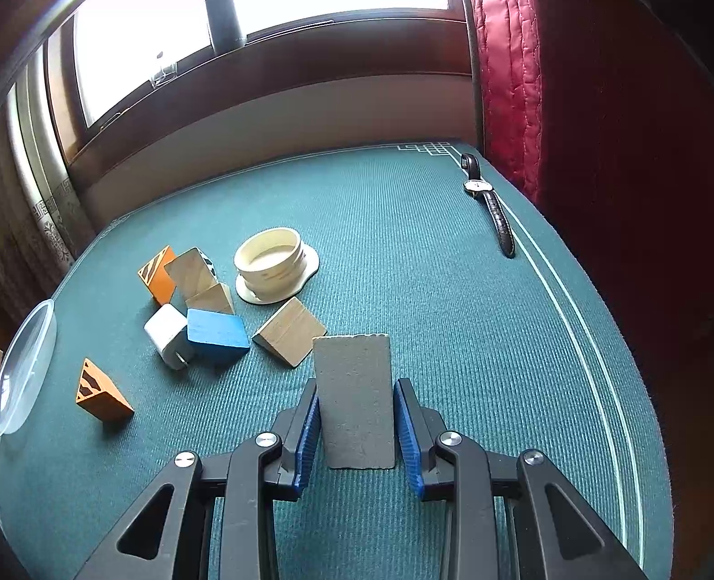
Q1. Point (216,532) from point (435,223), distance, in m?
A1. 0.250 m

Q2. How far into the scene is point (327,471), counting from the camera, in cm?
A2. 10.0 cm

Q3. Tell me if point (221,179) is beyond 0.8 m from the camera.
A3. no

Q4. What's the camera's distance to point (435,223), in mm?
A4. 217 mm

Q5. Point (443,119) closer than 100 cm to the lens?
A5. yes

